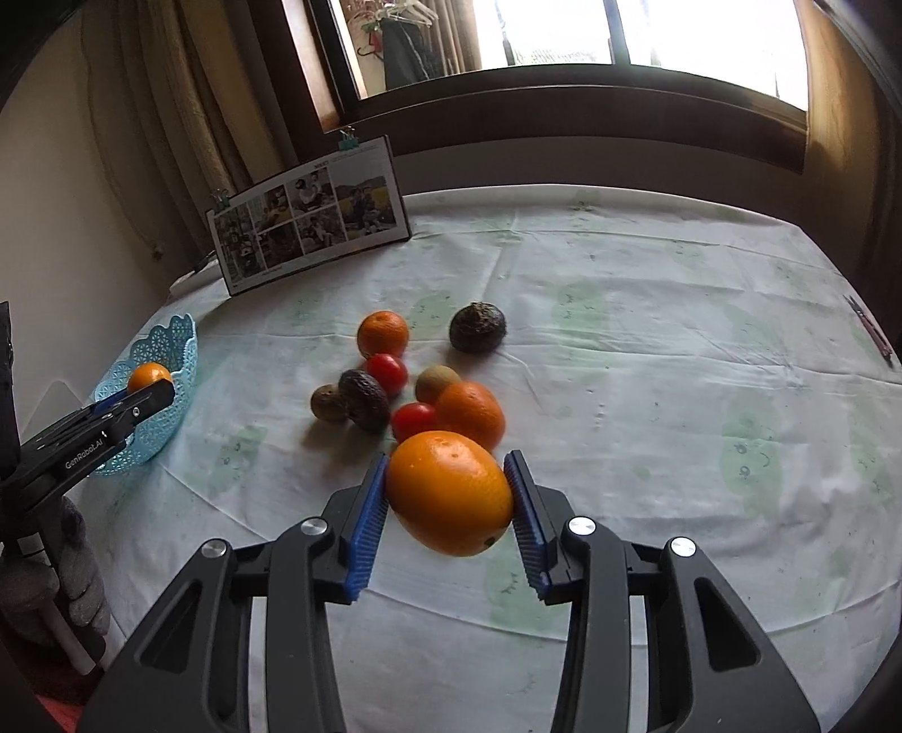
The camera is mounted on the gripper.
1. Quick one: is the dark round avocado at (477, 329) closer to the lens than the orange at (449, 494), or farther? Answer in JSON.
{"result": "farther"}
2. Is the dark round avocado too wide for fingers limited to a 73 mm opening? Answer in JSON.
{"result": false}
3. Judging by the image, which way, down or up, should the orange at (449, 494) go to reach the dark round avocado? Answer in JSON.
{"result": "up"}
